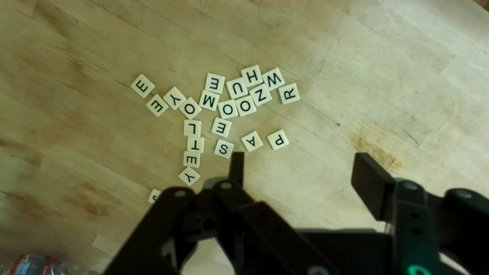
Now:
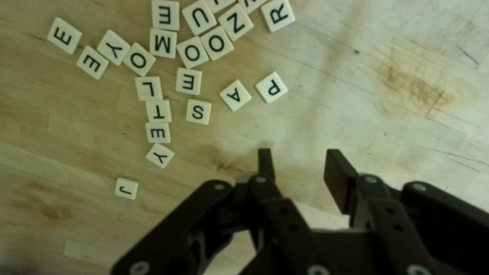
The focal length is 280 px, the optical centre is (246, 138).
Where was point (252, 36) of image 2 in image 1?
[270, 104]
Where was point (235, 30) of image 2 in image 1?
[259, 99]
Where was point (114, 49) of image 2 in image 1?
[174, 99]
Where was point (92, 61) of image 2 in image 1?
[157, 104]
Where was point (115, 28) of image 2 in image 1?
[178, 86]
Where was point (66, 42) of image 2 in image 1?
[143, 90]
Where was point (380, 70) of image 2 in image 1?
[353, 138]
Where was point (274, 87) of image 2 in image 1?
[280, 139]
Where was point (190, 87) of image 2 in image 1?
[221, 131]
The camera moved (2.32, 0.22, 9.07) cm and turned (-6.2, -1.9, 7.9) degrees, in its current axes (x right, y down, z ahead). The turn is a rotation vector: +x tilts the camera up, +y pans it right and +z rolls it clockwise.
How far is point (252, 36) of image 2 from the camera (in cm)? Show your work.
Match in image 1: (270, 104)
Lens distortion: small
Corrected for the turn = (270, 104) rotated by (6.2, 1.9, -7.9) degrees = (273, 69)
Shift in y = 69 − 36 = 33 px
Pixels from centre = 69 − 138 = -69 px
Depth = (focal length × move down − pixels from centre × move ahead) / shift = (280 × 0.22 − (-69) × 9.07) / 33 = (61.6 − (-625.83)) / 33 = 687.43 / 33 = 20.8 cm
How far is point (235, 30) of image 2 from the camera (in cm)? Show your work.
Match in image 1: (259, 99)
Lens distortion: small
Corrected for the turn = (259, 99) rotated by (6.2, 1.9, -7.9) degrees = (261, 65)
Shift in y = 65 − 30 = 35 px
Pixels from centre = 65 − 138 = -73 px
Depth = (focal length × move down − pixels from centre × move ahead) / shift = (280 × 0.22 − (-73) × 9.07) / 35 = (61.6 − (-662.11)) / 35 = 723.71 / 35 = 20.7 cm
